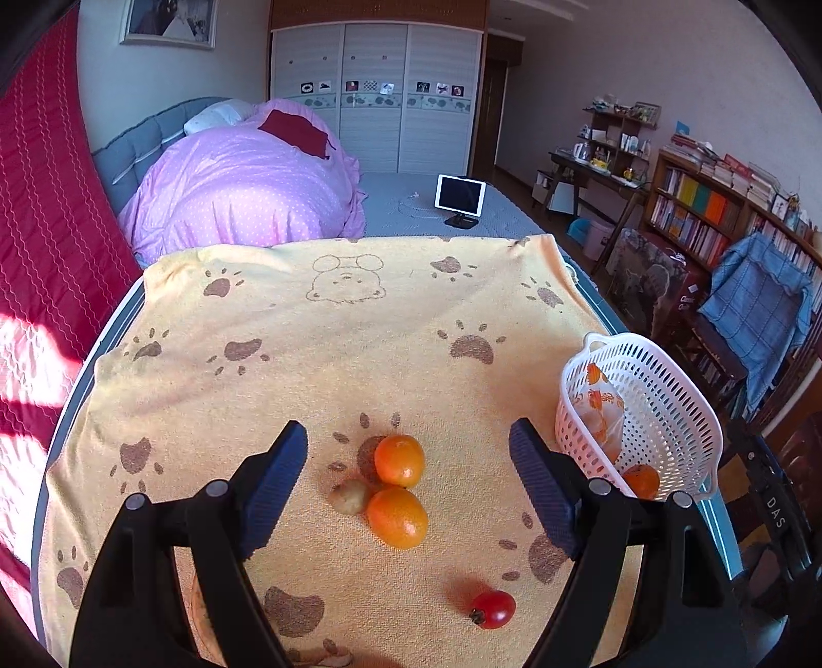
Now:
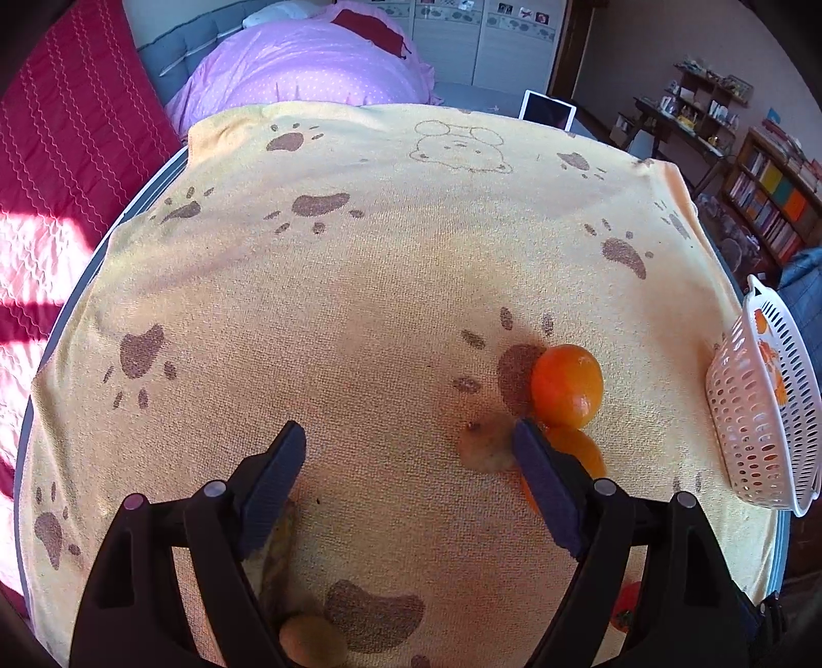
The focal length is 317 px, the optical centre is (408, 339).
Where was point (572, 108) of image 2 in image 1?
[482, 184]
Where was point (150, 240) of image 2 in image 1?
[128, 373]
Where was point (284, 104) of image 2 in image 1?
[215, 248]
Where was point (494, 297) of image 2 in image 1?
[355, 407]
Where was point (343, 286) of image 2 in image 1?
[259, 411]
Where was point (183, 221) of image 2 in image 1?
[150, 359]
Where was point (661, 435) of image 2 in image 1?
[502, 483]
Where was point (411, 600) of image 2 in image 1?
[315, 599]
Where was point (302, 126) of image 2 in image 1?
[228, 272]
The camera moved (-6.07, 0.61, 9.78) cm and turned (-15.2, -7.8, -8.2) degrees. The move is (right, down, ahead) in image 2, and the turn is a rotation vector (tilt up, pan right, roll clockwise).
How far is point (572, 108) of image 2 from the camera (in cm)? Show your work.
In image 1: (482, 184)
Lens distortion: too large to triangulate
Depth ≈ 90.5 cm
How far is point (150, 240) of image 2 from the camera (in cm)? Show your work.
In image 1: (128, 373)
Lens distortion: too large to triangulate
Depth ≈ 19.0 cm
